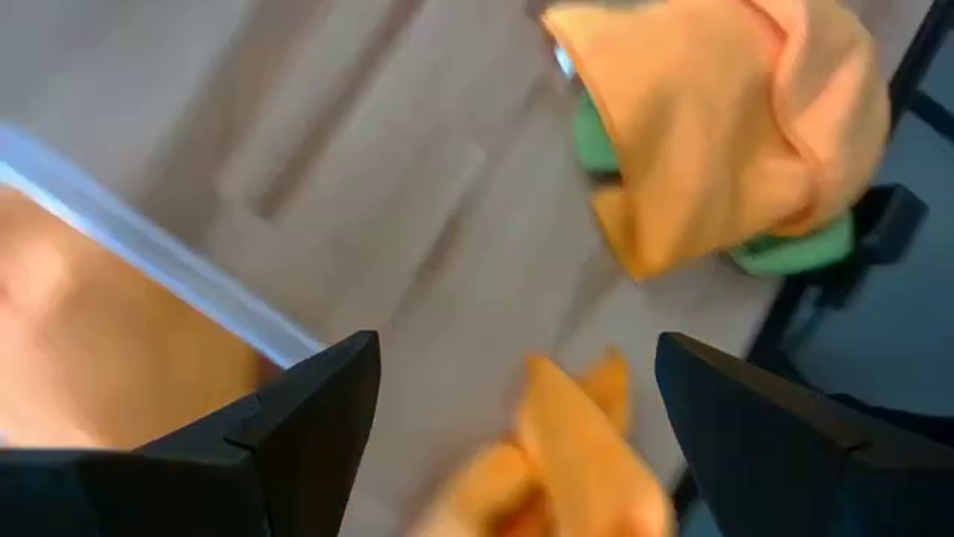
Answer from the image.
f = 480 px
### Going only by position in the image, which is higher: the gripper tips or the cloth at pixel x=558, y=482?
the gripper tips

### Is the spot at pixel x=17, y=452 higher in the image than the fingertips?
no

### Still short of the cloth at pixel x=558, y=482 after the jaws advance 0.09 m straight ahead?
yes

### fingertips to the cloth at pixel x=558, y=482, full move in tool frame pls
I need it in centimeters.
right 3.5 cm / down 15.6 cm / forward 12.6 cm

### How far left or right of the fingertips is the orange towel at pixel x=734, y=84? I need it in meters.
right 0.135 m

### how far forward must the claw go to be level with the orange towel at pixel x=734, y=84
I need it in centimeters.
20.0 cm

